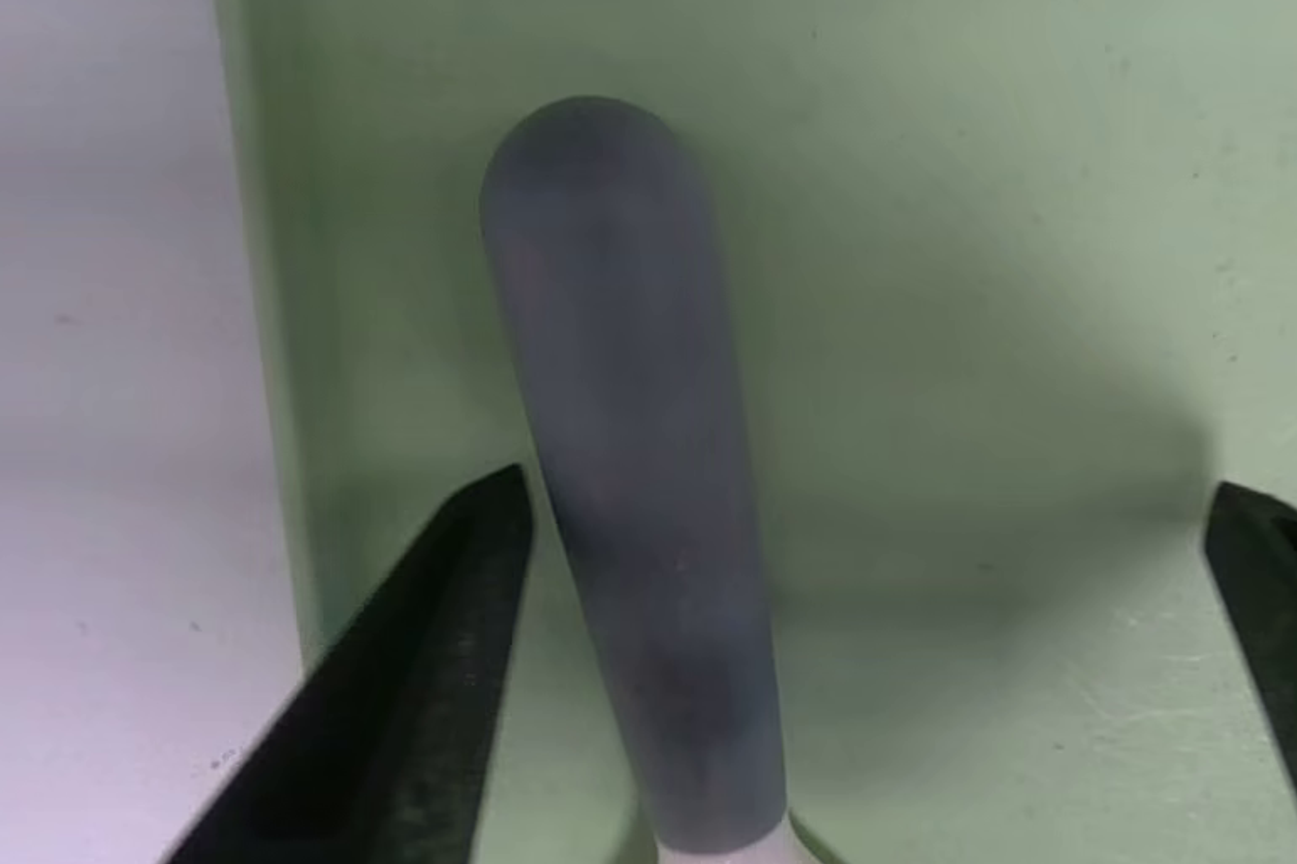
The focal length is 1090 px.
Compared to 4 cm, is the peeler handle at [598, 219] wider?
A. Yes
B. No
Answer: B.
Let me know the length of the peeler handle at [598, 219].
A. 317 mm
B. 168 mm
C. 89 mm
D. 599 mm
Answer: C.
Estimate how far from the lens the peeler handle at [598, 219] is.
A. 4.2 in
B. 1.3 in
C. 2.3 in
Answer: A.
